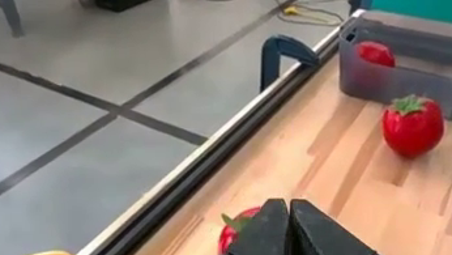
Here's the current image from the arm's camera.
I'd like to know the width of the red fruit located at (413, 119). Answer in inches.
Answer:
2.5 in.
How far away from the viewer does the red fruit located at (413, 119) sit? Answer in inches.
Answer:
18.0 in.
